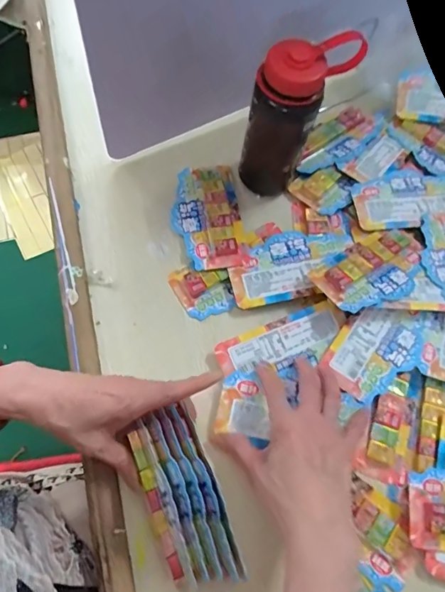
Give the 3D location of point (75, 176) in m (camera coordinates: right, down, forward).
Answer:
(-0.173, -0.141, 0.507)

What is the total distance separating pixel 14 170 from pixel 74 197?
89.2 cm

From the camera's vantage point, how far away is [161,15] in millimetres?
367

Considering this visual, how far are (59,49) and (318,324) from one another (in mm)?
497

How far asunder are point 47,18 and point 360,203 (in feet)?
1.583

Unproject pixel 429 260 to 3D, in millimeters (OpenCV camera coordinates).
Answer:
(228, -39, 474)

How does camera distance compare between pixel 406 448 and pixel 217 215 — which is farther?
pixel 217 215

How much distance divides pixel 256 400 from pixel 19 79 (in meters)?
1.249

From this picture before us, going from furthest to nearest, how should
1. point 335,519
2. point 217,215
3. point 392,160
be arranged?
point 392,160, point 217,215, point 335,519

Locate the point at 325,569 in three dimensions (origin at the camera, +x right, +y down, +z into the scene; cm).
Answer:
(7.1, 18.9, 29.6)

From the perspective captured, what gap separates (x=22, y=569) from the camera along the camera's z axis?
0.303 meters

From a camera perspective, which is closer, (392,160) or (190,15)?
(190,15)

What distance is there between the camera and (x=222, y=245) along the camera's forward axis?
475mm

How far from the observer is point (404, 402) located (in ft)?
1.438

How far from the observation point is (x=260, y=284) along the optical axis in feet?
1.528

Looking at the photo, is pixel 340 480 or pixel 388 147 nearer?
pixel 340 480

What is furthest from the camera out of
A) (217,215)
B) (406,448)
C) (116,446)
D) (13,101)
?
(13,101)

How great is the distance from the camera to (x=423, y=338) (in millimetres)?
450

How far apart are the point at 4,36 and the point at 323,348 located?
1.182 m

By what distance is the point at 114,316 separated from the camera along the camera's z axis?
0.451 m

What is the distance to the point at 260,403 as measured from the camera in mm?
418

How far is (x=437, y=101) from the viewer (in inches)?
22.19

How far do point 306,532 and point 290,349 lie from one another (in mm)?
175
